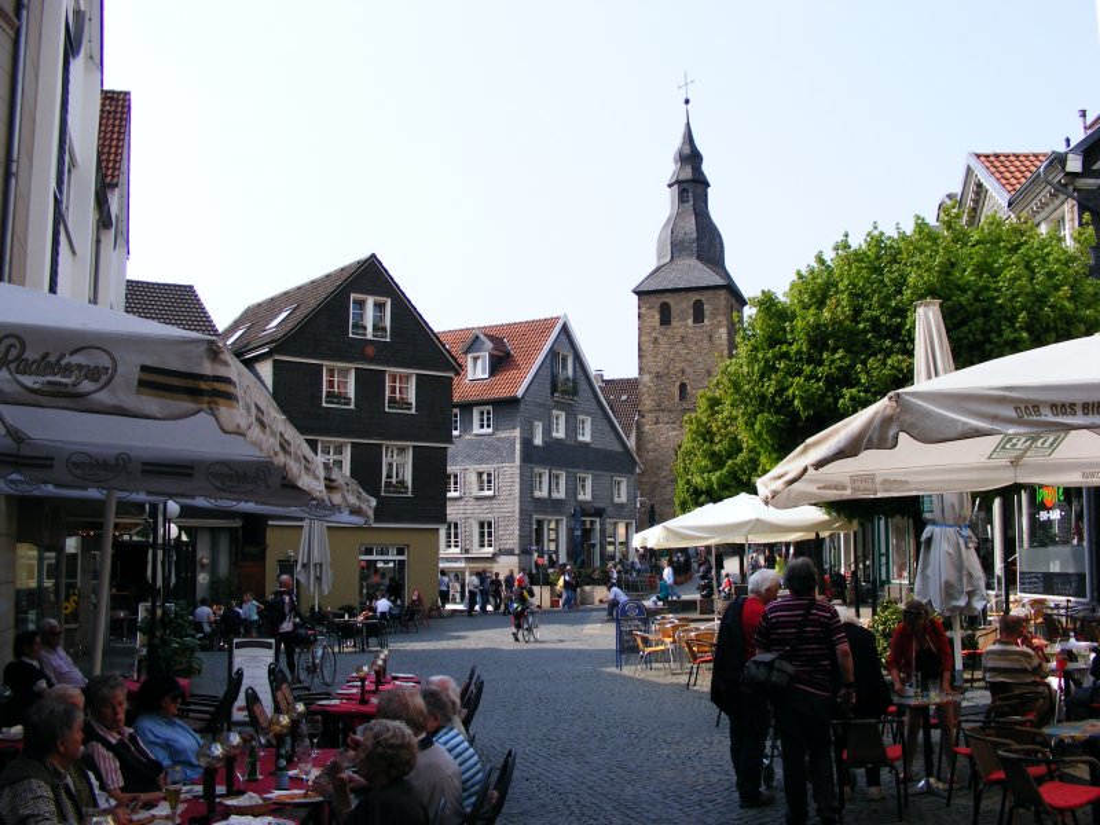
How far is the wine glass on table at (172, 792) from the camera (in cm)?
619.1
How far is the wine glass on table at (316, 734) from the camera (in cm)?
1092.2
